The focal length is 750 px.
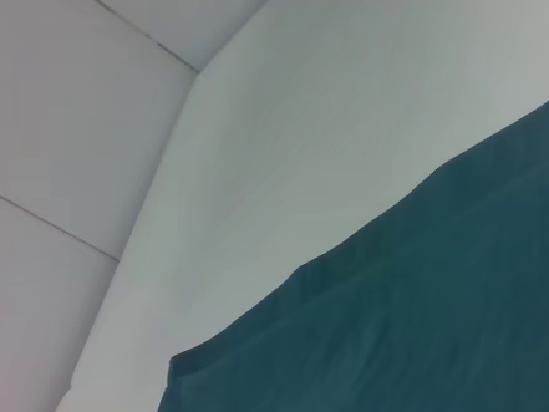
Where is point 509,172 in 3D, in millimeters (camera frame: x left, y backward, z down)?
(-133, -424, -19)

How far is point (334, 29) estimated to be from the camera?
2.714 ft

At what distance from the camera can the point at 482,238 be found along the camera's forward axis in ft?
1.35

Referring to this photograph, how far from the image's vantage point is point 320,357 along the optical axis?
0.48 meters

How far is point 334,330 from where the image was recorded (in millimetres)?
488

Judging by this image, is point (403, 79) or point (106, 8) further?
point (106, 8)

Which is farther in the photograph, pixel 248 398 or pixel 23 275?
pixel 23 275

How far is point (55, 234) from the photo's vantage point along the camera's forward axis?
1.06 m

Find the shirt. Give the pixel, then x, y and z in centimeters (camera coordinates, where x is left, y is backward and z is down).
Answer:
(476, 355), at (-9.9, -36.6, 7.3)

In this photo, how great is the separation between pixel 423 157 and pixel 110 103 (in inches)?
30.90

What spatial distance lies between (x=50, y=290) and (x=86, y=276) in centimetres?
5.7

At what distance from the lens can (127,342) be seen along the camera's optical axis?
849 millimetres

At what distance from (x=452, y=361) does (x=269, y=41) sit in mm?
732

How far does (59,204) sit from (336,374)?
0.72 meters

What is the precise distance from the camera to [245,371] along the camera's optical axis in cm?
56.2

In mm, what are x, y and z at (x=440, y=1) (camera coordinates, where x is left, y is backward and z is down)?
(-138, -630, -170)

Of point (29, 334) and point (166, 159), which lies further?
point (166, 159)

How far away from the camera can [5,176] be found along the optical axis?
104.7cm
